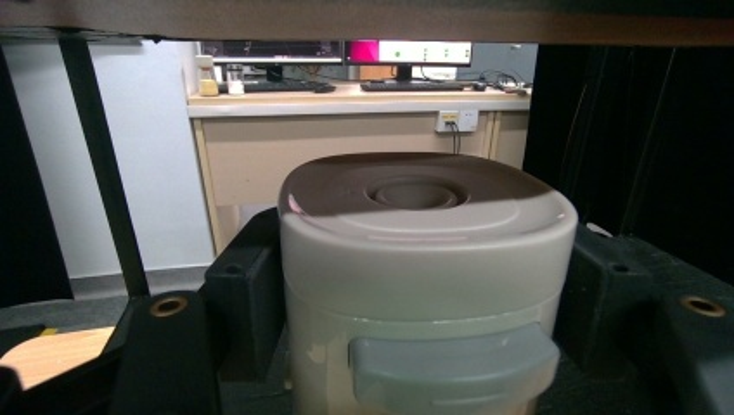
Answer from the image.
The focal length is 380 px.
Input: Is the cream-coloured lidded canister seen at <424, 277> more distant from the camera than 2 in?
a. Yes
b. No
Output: a. Yes
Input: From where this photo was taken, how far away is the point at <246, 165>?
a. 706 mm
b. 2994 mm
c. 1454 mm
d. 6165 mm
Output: c. 1454 mm
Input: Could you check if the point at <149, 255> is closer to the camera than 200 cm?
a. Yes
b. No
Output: a. Yes
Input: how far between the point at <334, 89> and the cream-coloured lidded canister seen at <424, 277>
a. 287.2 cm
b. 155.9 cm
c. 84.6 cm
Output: b. 155.9 cm
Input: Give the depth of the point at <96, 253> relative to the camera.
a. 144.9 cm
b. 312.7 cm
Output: a. 144.9 cm
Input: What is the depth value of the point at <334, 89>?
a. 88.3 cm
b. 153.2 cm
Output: b. 153.2 cm
